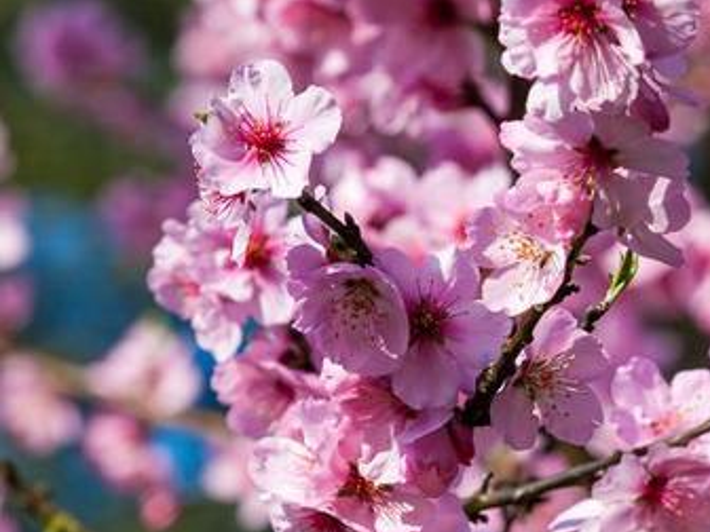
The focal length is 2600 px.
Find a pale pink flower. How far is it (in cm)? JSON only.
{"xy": [607, 174], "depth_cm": 58.0}
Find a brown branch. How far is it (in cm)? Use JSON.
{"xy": [685, 438], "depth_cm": 60.2}
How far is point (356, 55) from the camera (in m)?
0.815
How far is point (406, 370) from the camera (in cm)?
58.1
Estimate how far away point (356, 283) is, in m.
0.574
